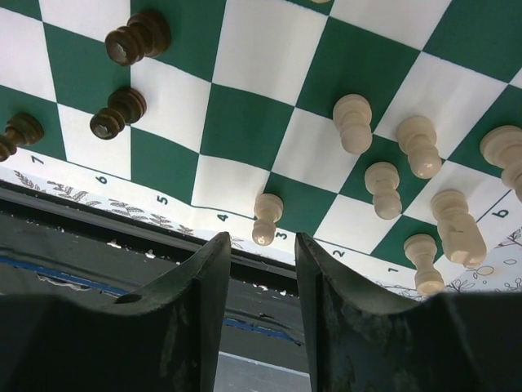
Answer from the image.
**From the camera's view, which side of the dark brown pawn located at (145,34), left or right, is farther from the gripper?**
Left.

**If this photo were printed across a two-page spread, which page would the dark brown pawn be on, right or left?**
Left.

